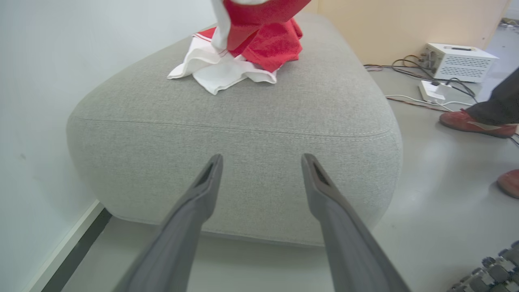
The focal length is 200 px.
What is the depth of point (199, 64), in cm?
30.0
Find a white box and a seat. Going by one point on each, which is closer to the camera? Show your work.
White box: pixel (457, 61), depth ≈ 102.0 cm
Seat: pixel (243, 134), depth ≈ 26.1 cm
Compare the depths: 26.1 < 102.0
Closer: seat
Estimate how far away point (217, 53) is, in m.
0.288
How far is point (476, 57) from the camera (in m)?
0.996
